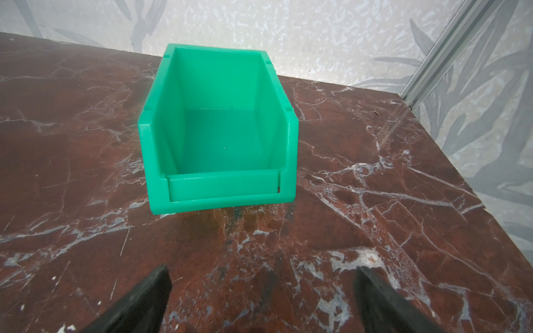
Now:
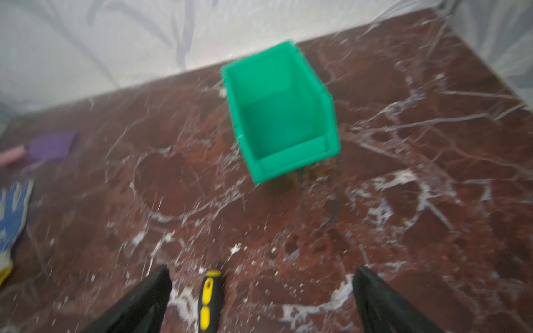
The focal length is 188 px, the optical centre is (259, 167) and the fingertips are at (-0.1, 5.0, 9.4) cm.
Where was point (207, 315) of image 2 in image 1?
out of view
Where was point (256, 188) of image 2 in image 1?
[158, 221]
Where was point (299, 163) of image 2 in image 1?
[233, 199]
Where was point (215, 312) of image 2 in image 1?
out of view
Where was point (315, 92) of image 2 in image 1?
[280, 108]
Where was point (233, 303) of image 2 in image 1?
out of view
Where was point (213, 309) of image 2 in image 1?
out of view
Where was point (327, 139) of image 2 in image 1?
[281, 176]
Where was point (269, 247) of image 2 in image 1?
out of view
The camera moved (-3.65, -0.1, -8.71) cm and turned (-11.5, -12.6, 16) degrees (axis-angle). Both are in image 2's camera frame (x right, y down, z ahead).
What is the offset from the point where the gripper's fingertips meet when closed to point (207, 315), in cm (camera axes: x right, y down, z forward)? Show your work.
Same point in image 1: out of view, so can't triangulate
Depth ≈ 20.2 cm
Right of the camera ≈ -5.6 cm
Down from the camera ≈ 14.9 cm
Offset = (right, down, depth) - fingertips = (-5.6, 14.9, 20.2) - (-0.1, 5.0, 9.4) = (-5.5, 9.9, 10.8) cm
Between the fingers? no
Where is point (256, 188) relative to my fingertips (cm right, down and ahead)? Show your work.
Same point in image 1: (158, 221)
Lens distortion: small
With the camera's turn undone = (158, 221) rotated by (11.5, 12.6, -16) degrees = (220, 197)
Disparity in x = 220 - 256 = -36 px
Pixels from centre = 220 - 259 = -39 px
Depth = (focal length * move right - pixels from centre * move ahead) / disparity = (188 * (-3.65) - (-39) * (-8.71)) / (-36) = (-686.2 - 339.69) / (-36) = -1025.89 / (-36) = 28.5 cm
Right of the camera ≈ -0.5 cm
Down from the camera ≈ 3.0 cm
Offset = (right, down, depth) - fingertips = (-0.5, 3.0, 28.5) - (-0.1, 5.0, 9.4) = (-0.4, -2.0, 19.1) cm
Between the fingers? no
